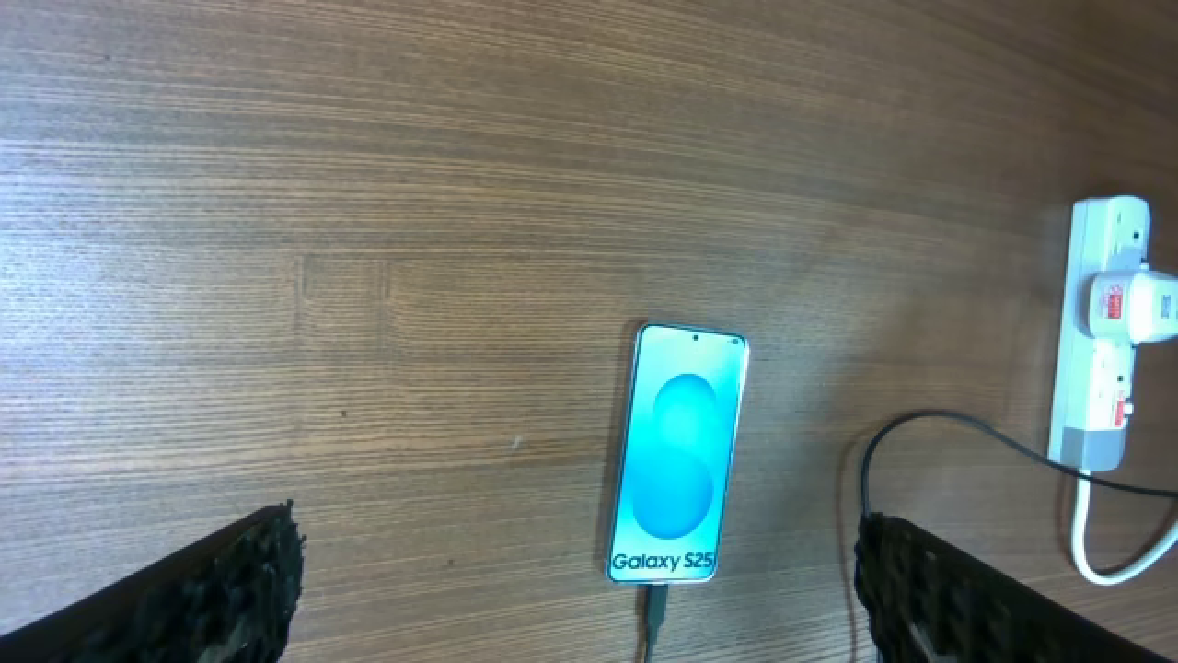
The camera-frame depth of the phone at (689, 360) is 13.2 in.
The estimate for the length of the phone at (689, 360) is 5.8 in.
